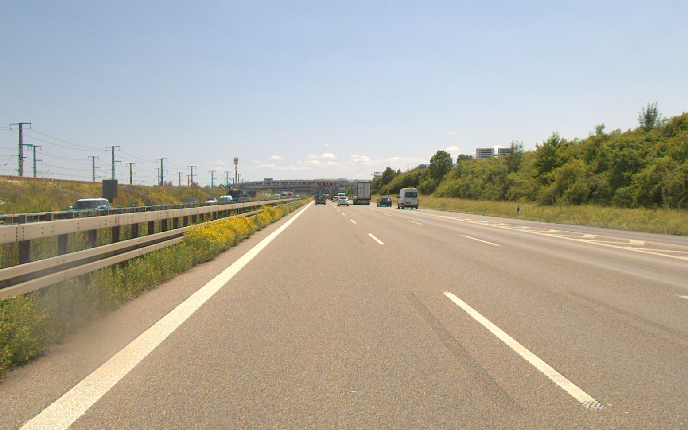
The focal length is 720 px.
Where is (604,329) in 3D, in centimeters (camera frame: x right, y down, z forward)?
(300, 125, 830)

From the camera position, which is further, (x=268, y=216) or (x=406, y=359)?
(x=268, y=216)

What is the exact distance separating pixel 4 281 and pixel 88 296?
1.81 metres

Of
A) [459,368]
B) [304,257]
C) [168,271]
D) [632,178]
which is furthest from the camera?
[632,178]

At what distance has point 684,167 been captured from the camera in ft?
142

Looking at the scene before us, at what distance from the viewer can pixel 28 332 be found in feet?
21.1

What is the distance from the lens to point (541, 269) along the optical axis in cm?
1490

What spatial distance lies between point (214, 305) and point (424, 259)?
26.7ft

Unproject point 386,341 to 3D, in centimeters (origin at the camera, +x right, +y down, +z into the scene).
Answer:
(43, 125, 746)

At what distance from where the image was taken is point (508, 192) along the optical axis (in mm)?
78630

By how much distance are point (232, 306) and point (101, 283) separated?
1.73 m

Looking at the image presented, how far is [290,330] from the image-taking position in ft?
26.2

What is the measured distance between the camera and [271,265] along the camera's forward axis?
15.2 m

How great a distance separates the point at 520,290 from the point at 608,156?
52.2 metres

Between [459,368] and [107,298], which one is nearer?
[459,368]

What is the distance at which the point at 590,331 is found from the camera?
8.07 m

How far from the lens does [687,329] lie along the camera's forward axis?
834cm

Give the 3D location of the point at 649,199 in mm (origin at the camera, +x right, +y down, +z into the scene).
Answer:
(20031, -976, 47101)

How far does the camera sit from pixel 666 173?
46.2 meters

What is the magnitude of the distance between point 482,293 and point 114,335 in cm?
583

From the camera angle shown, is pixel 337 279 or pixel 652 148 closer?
pixel 337 279

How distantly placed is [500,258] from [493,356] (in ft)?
36.0

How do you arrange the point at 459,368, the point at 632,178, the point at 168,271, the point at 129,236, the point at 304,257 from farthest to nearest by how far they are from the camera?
the point at 632,178 → the point at 304,257 → the point at 129,236 → the point at 168,271 → the point at 459,368
